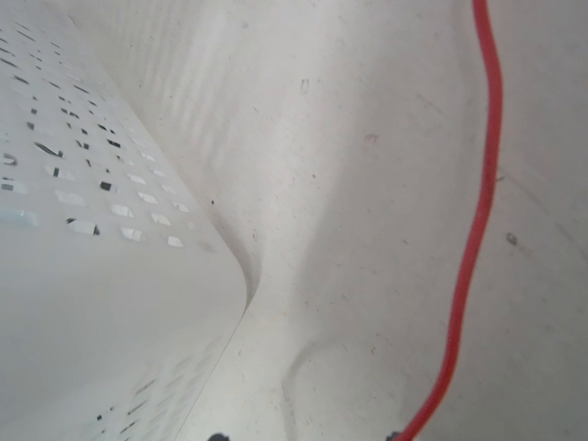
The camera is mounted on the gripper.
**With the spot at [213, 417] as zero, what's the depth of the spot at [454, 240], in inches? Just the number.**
-3.4

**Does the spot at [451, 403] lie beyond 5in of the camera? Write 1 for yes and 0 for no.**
0

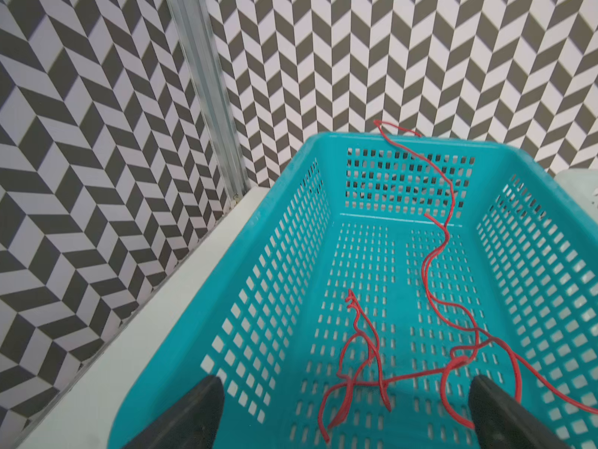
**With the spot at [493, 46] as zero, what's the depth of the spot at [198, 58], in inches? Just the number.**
5.1

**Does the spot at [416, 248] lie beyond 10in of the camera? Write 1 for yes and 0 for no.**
1

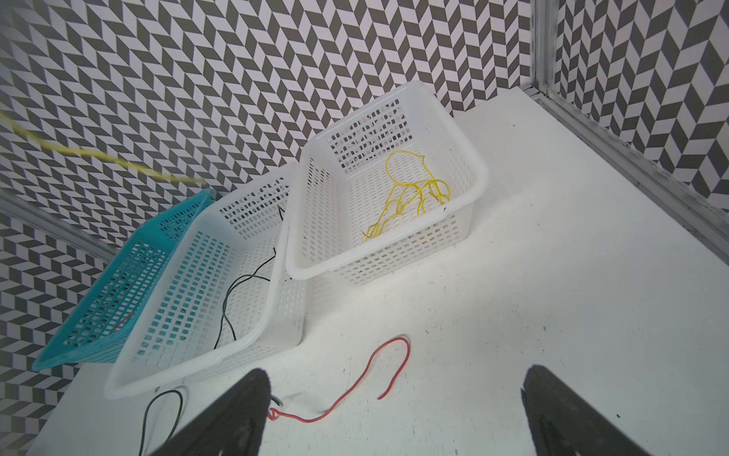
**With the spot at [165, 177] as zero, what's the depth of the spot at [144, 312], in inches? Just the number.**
-7.9

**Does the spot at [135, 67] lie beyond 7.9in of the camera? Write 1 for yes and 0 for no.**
1

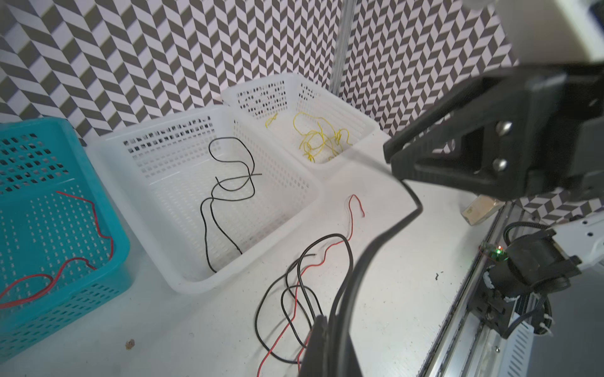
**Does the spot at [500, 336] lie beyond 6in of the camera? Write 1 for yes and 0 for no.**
1

